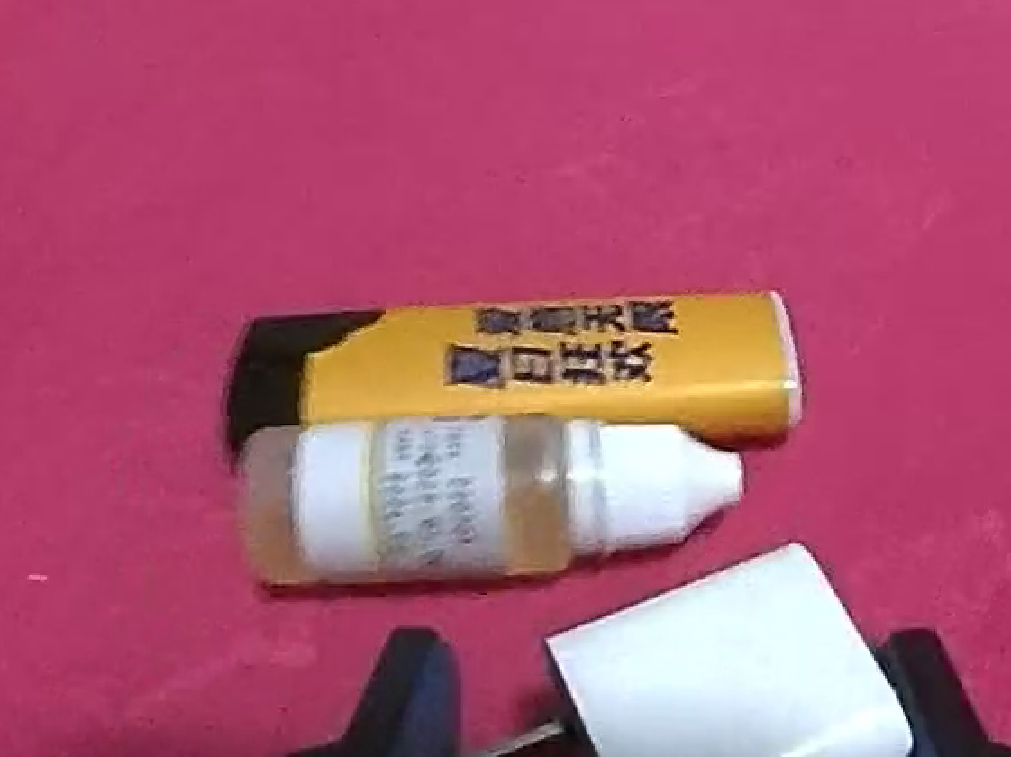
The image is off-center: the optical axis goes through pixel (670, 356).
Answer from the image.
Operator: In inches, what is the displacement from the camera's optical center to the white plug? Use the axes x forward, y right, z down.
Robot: (3.8, 0.3, 1.4)
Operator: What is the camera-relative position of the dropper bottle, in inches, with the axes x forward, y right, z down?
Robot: (5.0, -0.8, 0.7)
